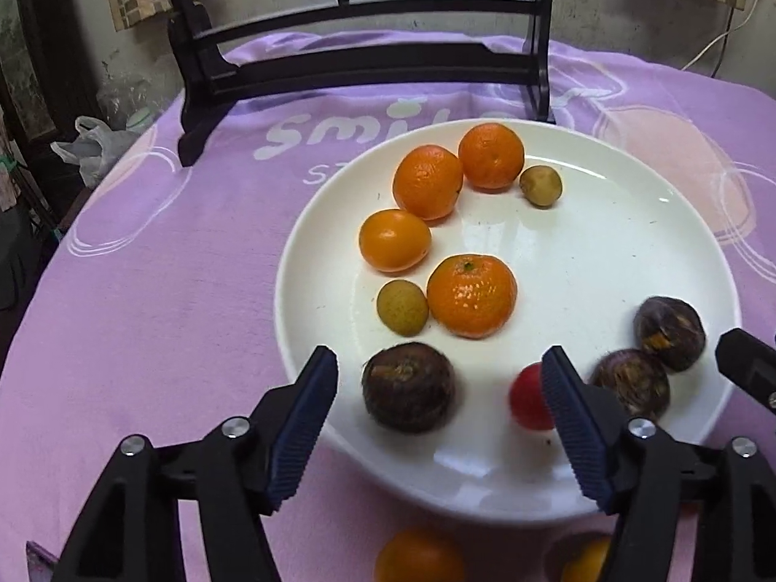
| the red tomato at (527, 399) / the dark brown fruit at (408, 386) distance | 4.9 cm |
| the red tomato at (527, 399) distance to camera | 14.3 cm |
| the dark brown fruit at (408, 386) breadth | 4.0 cm |
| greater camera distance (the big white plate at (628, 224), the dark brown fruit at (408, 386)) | the big white plate |
